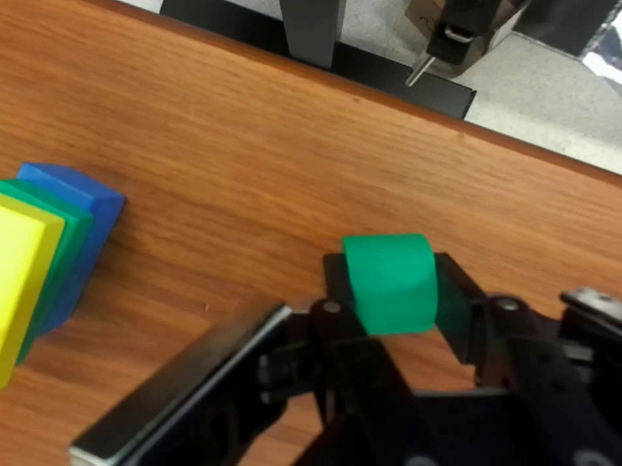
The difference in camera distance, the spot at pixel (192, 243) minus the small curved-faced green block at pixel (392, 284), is five centimetres.
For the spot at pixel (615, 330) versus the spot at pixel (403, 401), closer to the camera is the spot at pixel (403, 401).
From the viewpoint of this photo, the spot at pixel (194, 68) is nineteen centimetres away.
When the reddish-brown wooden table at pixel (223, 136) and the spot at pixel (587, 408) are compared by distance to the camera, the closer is the spot at pixel (587, 408).
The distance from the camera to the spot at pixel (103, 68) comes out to nineteen centimetres.
